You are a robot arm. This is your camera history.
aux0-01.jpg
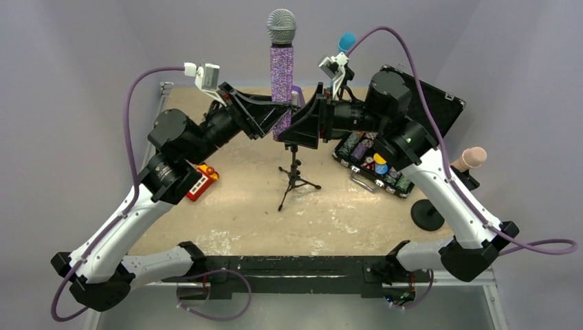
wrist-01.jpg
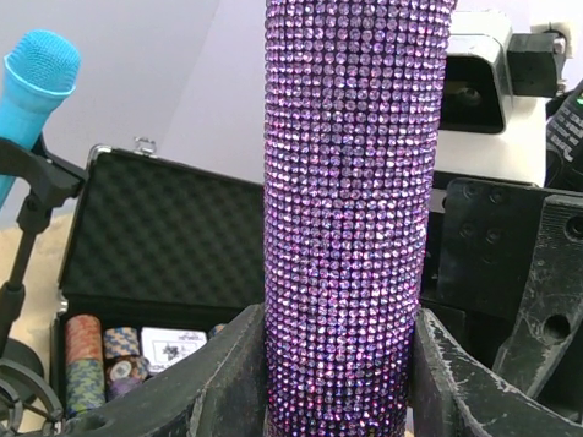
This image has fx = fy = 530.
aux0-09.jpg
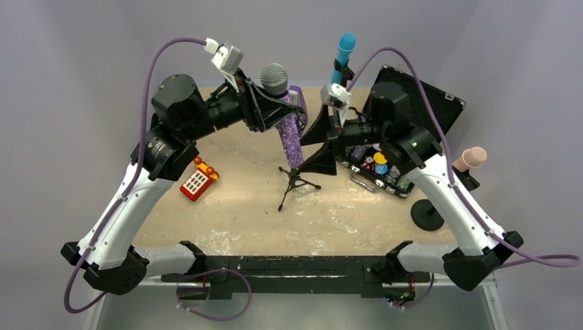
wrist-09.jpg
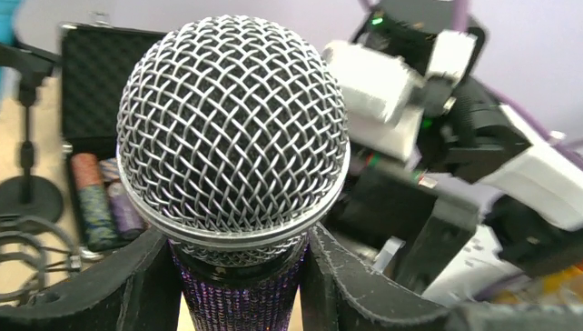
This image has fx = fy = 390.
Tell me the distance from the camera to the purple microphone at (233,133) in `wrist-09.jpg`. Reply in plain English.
Close to 0.066m.
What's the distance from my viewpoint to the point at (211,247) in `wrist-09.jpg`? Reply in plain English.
Looks like 0.075m.
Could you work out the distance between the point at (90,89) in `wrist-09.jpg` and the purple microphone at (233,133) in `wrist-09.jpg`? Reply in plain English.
They're about 0.665m apart.
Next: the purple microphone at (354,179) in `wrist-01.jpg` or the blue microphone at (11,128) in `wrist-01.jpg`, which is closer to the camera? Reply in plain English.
The purple microphone, it seems.
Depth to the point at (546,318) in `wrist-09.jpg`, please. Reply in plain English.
It's roughly 0.035m from the lens.
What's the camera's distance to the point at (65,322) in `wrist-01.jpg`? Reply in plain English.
The camera is 0.687m from the point at (65,322) in `wrist-01.jpg`.
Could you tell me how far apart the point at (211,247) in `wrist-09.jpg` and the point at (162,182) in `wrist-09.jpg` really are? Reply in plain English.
~0.016m
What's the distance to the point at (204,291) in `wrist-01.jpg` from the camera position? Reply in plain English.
That's 0.799m.
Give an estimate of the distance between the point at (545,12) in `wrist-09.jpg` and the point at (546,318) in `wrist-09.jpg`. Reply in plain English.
About 0.696m apart.
